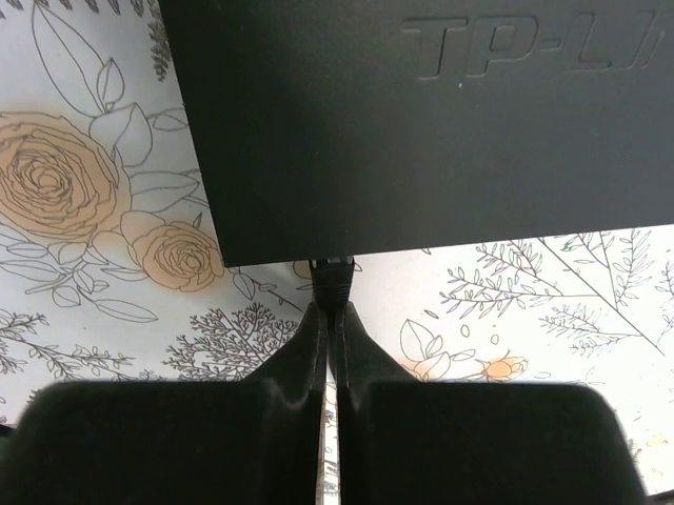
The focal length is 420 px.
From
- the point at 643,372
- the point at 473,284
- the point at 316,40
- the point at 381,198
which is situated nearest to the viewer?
the point at 316,40

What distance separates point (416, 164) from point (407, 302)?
0.074 m

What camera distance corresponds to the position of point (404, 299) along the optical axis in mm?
154

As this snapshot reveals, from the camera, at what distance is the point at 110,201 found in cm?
12.0

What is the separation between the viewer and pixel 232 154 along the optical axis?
0.086 metres

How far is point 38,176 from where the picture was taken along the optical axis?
0.113 meters

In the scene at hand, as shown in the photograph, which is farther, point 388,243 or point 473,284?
point 473,284

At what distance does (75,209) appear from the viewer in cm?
12.0

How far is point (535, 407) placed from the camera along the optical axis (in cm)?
3.3

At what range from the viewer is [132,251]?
13.0cm

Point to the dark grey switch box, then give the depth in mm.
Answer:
(421, 126), 87 mm

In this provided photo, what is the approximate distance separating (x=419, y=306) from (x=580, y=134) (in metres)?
0.083

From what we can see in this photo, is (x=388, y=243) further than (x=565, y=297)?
No

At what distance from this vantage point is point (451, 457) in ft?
0.102

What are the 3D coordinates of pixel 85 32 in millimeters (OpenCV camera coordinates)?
(-59, -53, 96)

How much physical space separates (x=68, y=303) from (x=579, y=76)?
159mm

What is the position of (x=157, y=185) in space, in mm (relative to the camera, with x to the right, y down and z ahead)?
(-52, -21, 119)

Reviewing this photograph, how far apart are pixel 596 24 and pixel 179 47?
7.9 cm
